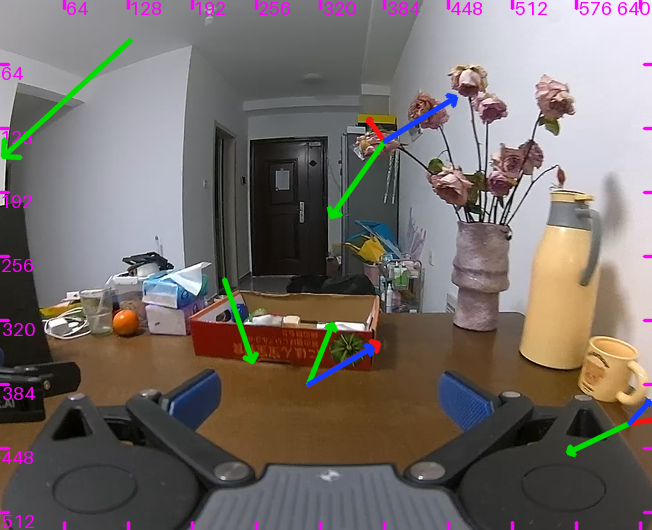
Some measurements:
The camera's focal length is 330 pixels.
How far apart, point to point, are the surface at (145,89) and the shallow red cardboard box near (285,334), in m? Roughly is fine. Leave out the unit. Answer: 3.3
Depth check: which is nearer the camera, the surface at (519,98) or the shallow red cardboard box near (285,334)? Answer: shallow red cardboard box near (285,334)
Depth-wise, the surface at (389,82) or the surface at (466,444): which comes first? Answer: surface at (466,444)
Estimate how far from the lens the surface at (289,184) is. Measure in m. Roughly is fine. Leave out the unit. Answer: 4.9
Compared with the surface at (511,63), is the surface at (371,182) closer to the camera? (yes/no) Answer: no
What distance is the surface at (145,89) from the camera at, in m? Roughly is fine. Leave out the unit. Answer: 2.6
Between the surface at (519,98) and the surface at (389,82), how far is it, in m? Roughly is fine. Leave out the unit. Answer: 3.1
